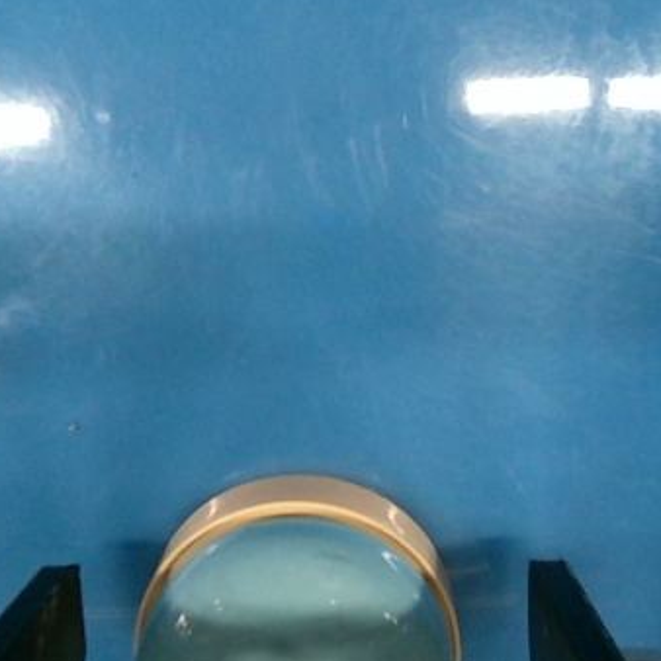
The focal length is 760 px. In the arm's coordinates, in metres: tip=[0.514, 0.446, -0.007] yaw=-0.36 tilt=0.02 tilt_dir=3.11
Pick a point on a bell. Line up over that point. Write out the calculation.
Bell: at (298, 611)
Going straight down, the gripper lands at: (304, 575)
Gap right in the picture ≈ 0.002 m
Gap up in the picture ≈ 0.011 m, ignoring height (the point only appears below the landing spot because of the viewpoint)
Picture right, in the arm's axes = (cos(yaw), sin(yaw)) = (cos(-0.36), sin(-0.36)) = (0.936, -0.352)
Picture up, in the arm's axes = (-sin(yaw), cos(yaw)) = (0.352, 0.936)
Move = gap right × picture right + gap up × picture up = 0.002 × (0.936, -0.352) + 0.011 × (0.352, 0.936) = (0.006, 0.010) m
New position = tip + move = (0.514, 0.446) + (0.006, 0.010) = (0.520, 0.456) m
Length of the move = √(0.006² + 0.010²) = 0.012 m
Already lined up (within 0.02 m)? 0.012 < 0.02, so yes
